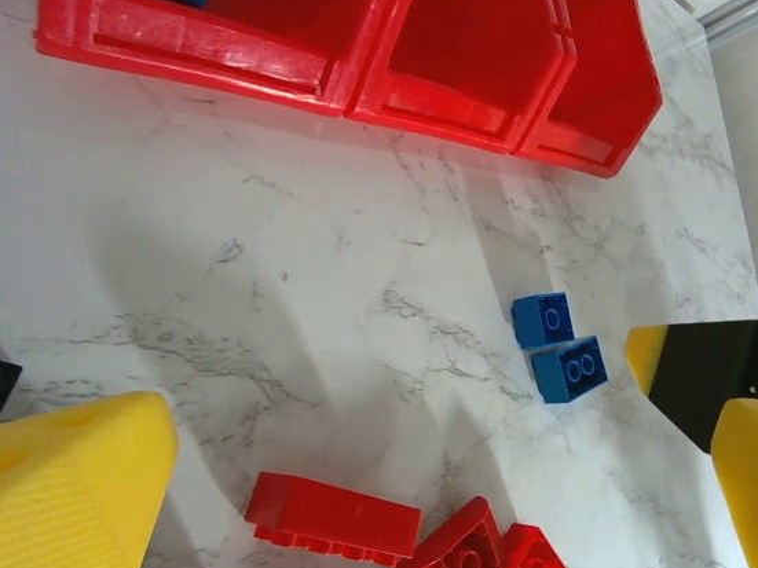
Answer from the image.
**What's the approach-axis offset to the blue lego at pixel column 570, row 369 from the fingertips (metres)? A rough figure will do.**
0.20 metres

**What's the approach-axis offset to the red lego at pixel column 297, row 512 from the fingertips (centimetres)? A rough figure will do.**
6 centimetres

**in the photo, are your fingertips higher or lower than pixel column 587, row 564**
higher

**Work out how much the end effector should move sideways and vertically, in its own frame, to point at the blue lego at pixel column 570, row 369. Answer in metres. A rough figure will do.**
right: 0.08 metres and down: 0.16 metres

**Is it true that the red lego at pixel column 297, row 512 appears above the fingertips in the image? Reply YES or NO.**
NO

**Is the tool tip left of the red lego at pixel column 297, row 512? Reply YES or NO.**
NO

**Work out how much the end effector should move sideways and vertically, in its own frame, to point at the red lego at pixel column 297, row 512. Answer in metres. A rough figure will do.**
left: 0.05 metres and down: 0.11 metres

